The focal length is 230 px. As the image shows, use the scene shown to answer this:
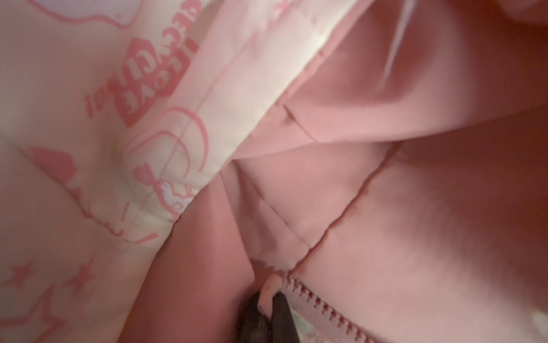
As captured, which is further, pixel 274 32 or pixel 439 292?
pixel 439 292

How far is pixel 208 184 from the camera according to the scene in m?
0.10

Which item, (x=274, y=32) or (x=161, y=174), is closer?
(x=274, y=32)

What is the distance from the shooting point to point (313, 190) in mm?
94

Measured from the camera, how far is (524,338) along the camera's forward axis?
7.6 centimetres

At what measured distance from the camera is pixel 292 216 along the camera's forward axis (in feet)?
0.32

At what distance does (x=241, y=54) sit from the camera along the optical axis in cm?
6.2

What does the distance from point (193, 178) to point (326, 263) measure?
0.206ft

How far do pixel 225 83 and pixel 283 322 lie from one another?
7.1 cm

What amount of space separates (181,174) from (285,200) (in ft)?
0.14

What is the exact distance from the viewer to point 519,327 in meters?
0.08

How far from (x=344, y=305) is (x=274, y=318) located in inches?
1.41

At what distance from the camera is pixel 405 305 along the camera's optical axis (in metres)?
0.09

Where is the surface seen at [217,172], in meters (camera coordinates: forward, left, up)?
(0.085, 0.021, 0.000)

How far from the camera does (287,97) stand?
0.07 meters

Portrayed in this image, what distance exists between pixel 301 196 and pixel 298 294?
0.04 m

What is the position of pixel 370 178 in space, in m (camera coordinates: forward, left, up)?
(0.090, -0.037, -0.002)

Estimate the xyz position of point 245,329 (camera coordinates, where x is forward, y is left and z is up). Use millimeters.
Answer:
(73, 9, -46)

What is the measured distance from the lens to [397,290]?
9.3 centimetres

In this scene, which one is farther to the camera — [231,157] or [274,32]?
[231,157]

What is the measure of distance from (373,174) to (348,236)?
26mm
